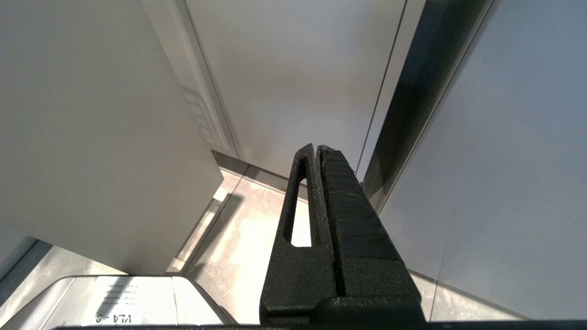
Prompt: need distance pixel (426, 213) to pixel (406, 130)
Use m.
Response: 0.164 metres.

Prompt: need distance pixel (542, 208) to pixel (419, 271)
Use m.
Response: 0.442 metres.

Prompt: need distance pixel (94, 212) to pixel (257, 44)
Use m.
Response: 0.350 metres.

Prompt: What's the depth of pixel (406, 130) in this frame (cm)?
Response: 43.5 centimetres.

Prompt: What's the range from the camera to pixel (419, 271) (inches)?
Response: 29.3 inches.

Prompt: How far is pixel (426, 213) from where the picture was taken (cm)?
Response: 50.4 centimetres.

